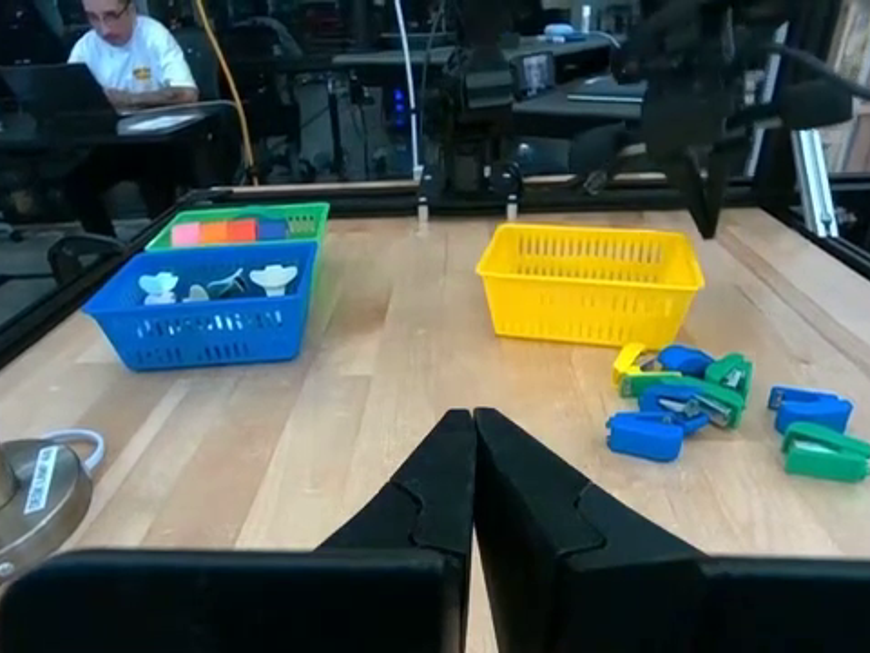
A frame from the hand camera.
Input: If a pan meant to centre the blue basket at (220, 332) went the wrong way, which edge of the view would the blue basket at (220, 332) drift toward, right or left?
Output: left
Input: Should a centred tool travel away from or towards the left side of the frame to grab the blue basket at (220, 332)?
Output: towards
